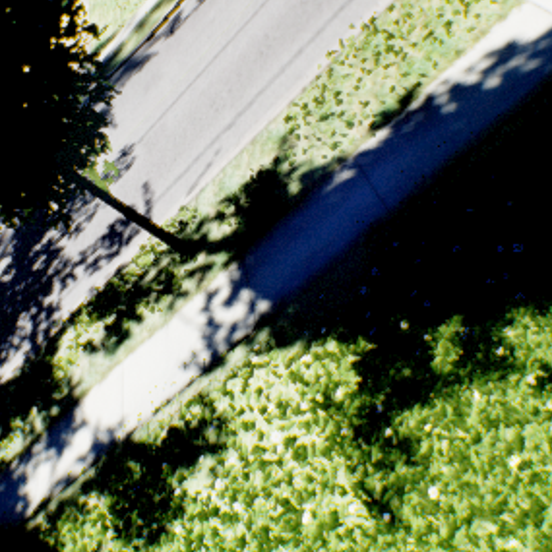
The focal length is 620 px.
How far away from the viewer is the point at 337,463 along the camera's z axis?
16.5 ft

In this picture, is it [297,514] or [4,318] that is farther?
[4,318]

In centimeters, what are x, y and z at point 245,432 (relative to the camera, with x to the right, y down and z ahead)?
(-33, 138, 601)

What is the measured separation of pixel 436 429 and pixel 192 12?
1265 centimetres

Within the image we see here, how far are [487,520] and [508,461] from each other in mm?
345

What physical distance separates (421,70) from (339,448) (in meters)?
3.97

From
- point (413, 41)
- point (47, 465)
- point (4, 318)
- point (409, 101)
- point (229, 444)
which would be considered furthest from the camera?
point (4, 318)

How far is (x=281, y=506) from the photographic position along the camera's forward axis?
206 inches

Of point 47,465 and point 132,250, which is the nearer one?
point 47,465

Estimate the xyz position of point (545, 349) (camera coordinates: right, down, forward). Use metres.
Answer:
(1.64, 0.41, 4.24)

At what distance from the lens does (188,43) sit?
1324 cm

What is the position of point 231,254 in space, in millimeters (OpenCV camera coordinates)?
(-582, -297, 7582)

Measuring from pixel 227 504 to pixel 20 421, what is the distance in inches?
209

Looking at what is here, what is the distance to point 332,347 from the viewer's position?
5.74 m

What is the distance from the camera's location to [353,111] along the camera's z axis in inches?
282

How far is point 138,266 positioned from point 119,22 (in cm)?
1406

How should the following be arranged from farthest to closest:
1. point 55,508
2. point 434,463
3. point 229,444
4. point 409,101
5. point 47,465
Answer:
point 47,465, point 55,508, point 409,101, point 229,444, point 434,463

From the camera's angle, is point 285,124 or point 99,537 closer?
point 99,537

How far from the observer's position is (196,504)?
596 centimetres

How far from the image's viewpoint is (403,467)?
461 centimetres

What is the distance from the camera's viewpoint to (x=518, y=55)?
18.8 feet

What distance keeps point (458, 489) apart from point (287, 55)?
7072 mm

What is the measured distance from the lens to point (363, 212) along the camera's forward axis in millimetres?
6251
